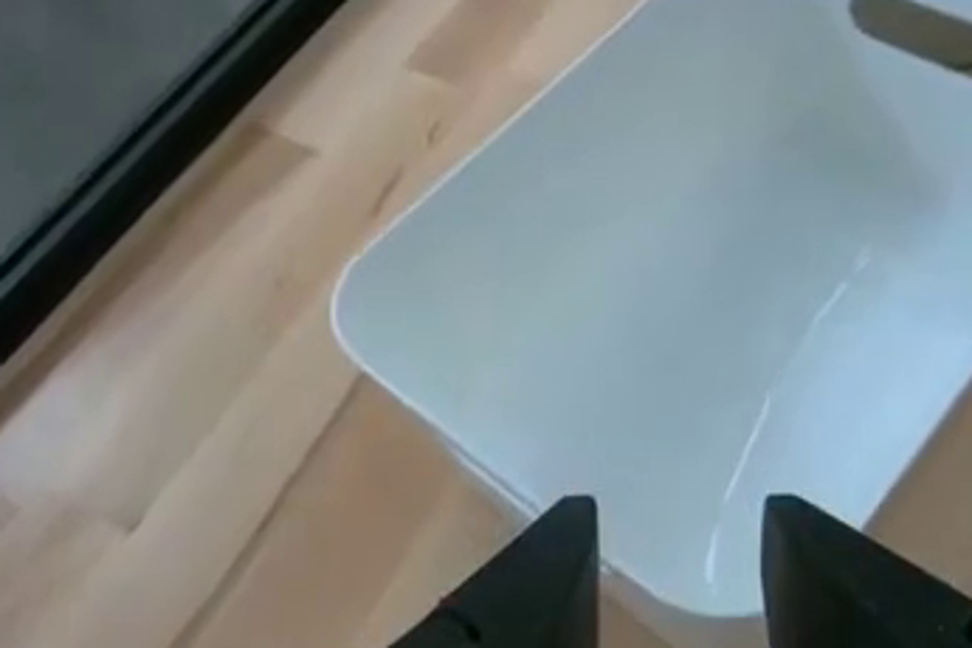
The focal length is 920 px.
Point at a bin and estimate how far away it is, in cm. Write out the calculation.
Pixel: (773, 305)
Edge pixels: (558, 78), (965, 389)
Size in the image = sqrt((965 - 558)**2 + (389 - 78)**2) = 512 px
Actual size ~ 15.5 cm
Depth = focal length * actual size / size in the image = 920 * 15.5 / 512 = 27.9 cm
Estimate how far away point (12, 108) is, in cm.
186.7
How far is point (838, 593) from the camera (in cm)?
7.9
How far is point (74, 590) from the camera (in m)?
0.298
